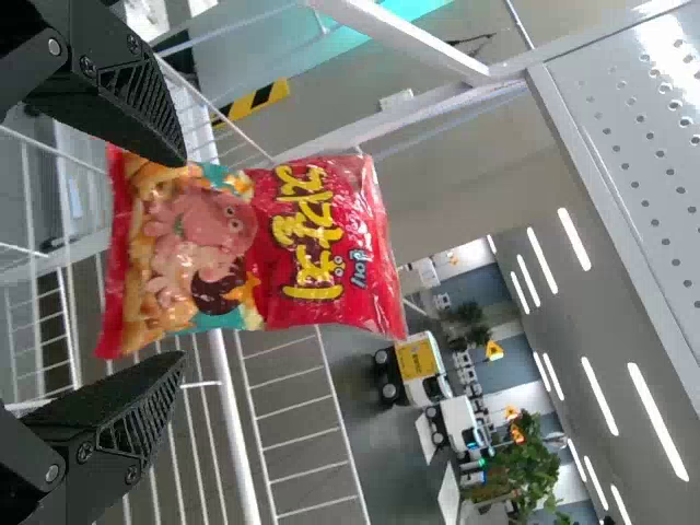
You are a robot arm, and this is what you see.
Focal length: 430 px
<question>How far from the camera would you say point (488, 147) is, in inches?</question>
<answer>55.0 in from the camera.</answer>
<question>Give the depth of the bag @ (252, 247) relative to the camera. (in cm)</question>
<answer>It's roughly 31.9 cm from the lens.</answer>
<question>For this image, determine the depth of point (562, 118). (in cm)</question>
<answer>35.0 cm, roughly.</answer>
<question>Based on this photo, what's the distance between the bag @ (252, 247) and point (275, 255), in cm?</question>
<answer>It's about 1.9 cm.</answer>
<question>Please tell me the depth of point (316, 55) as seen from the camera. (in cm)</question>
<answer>Its depth is about 169.9 cm.</answer>
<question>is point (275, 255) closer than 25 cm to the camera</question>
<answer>no</answer>
